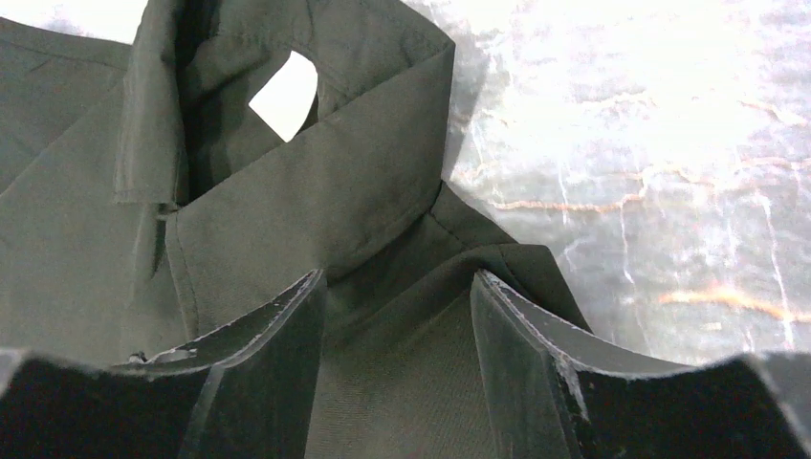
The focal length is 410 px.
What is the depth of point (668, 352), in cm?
13.2
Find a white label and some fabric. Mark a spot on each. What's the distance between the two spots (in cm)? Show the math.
White label: at (282, 99), depth: about 18.3 cm
Fabric: at (111, 277), depth: about 21.7 cm
Gap across the image: about 13.1 cm
Depth gap = 21.7 - 18.3 = 3.4 cm
Straight-line distance = sqrt(gap across the image^2 + depth gap^2) = sqrt(13.1^2 + 3.4^2) = 13.5 cm
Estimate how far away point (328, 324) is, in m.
0.159
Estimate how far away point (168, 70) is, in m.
0.188
